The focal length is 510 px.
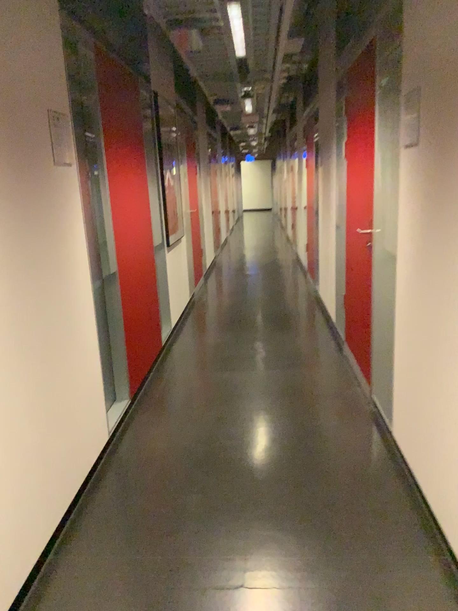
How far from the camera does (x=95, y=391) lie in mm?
2559

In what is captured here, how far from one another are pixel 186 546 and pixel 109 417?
3.35 ft

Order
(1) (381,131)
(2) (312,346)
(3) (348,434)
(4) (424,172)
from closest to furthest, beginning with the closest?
1. (4) (424,172)
2. (1) (381,131)
3. (3) (348,434)
4. (2) (312,346)

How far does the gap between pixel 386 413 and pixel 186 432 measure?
1113 millimetres

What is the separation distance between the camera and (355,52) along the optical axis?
3.02 meters

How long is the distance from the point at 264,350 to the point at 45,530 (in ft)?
8.30

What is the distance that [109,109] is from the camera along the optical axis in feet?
10.3

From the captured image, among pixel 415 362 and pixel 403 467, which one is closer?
pixel 415 362

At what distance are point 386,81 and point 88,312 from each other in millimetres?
1797

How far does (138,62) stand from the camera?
3.54 meters

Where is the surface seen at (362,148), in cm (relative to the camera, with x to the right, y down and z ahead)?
(84, -94, 316)

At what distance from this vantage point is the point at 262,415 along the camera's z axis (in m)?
3.07

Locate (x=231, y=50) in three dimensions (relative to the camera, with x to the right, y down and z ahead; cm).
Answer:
(2, -171, 349)

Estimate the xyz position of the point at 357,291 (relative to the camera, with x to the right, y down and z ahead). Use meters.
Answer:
(0.87, -0.05, 3.38)

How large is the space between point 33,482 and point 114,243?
1661 millimetres

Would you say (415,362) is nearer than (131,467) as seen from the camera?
Yes

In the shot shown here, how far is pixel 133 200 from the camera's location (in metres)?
3.45

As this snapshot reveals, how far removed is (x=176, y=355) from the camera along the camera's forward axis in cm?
420

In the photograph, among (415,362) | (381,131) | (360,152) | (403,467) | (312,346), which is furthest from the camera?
(312,346)

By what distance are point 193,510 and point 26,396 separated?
90 centimetres

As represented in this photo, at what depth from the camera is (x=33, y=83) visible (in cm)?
194

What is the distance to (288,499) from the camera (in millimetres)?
2248

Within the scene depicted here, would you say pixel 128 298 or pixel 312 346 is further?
pixel 312 346
